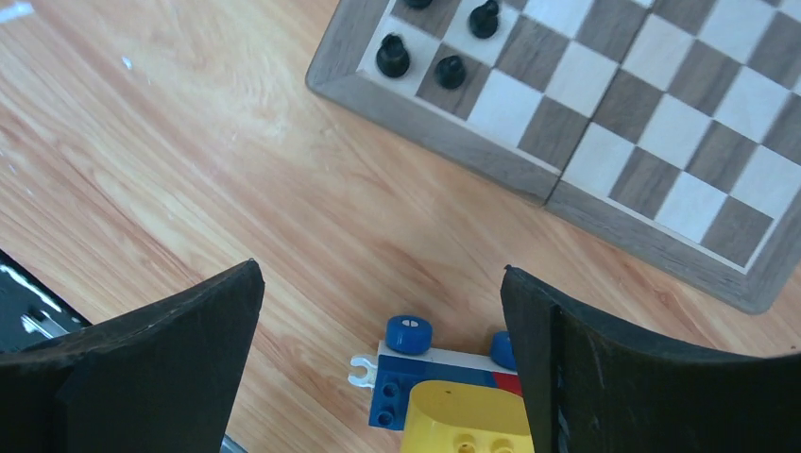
(1) Distance of the board at pixel x=622, y=110 from the lens? (in cm)
Solution: Roughly 21.1 cm.
(2) Does the board at pixel x=622, y=110 appear on the left or right relative to the tool tip?
Solution: Right.
